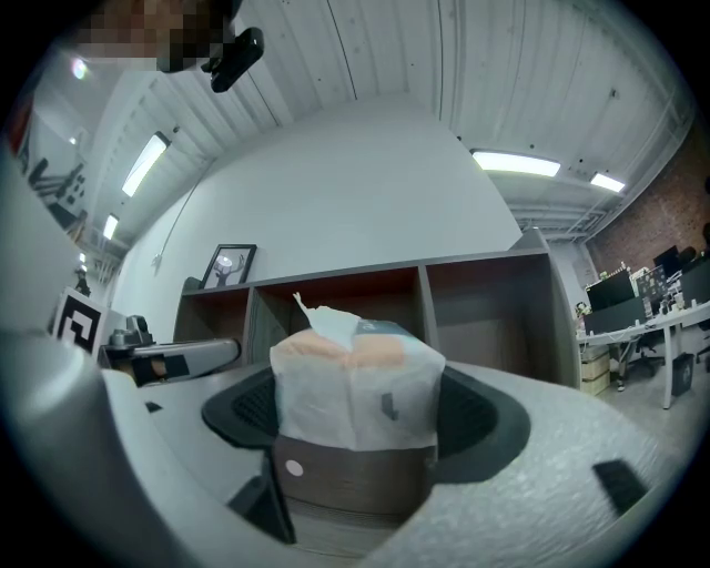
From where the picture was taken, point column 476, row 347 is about 11.4 in away.
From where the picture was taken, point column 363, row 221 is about 18.4 in away.
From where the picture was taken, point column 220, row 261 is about 18.6 in away.
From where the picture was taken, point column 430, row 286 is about 12.8 in away.
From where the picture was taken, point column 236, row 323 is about 16.6 in away.
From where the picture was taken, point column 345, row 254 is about 17.3 in away.
